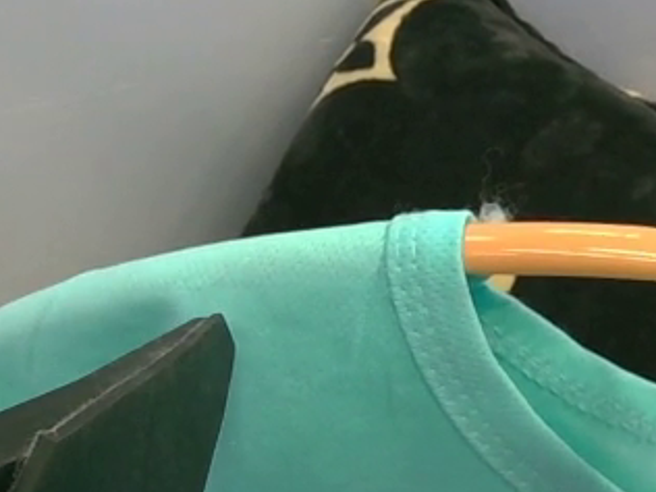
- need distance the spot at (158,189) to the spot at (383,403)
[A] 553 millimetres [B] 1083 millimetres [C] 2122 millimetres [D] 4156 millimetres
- A
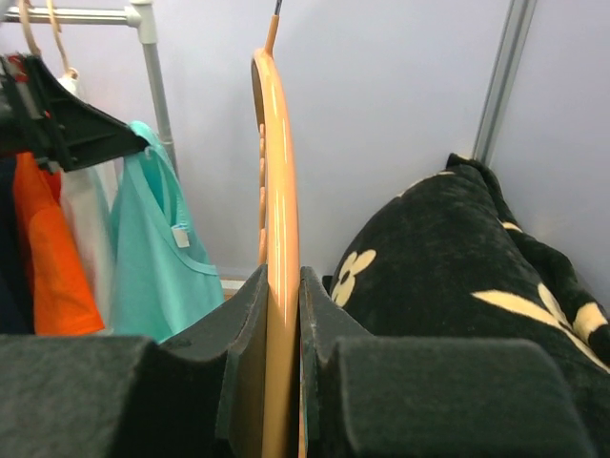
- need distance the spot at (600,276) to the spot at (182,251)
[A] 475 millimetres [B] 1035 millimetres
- A
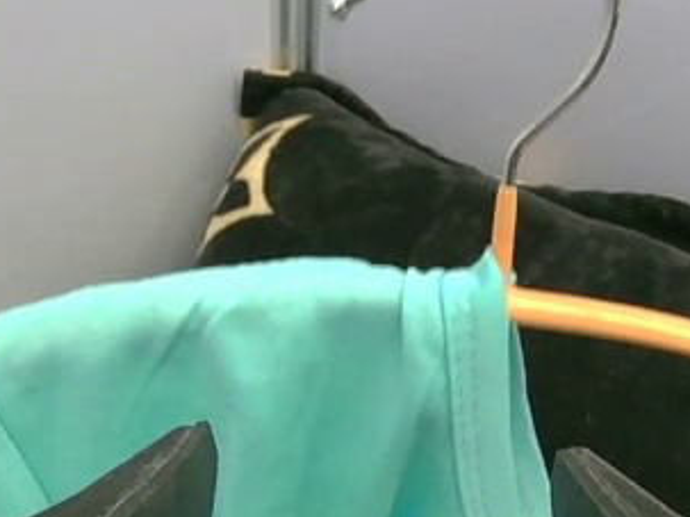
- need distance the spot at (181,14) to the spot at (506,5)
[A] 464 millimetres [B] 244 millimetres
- B
